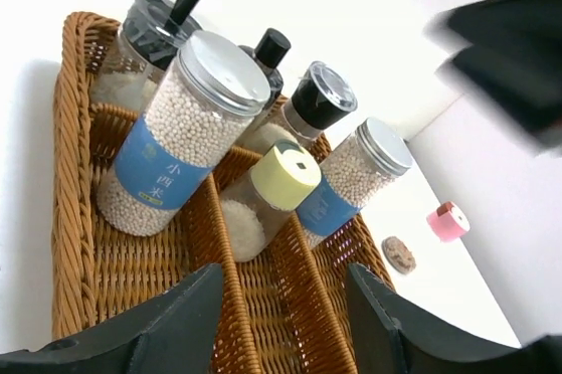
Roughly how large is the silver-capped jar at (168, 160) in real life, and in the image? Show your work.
Actual span ≈ 15.3 cm
Edge pixels: (124, 230), (239, 49)
Apparent span = √((239 − 124)² + (230 − 49)²) = 214 px
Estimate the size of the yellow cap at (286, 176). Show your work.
Actual span ≈ 4.4 cm
Edge pixels: (265, 155), (307, 196)
Apparent span = √((307 − 265)² + (196 − 155)²) = 59 px
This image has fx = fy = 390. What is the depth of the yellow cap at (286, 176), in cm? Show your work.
Distance from the camera = focal length × actual span / apparent span = 390 × 4.4 / 59 = 29.1 cm
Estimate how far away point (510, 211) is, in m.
0.784
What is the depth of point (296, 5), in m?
0.612
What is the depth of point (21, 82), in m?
0.323
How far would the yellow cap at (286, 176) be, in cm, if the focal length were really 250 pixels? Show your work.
Distance from the camera = focal length × actual span / apparent span = 250 × 4.4 / 59 = 18.6 cm
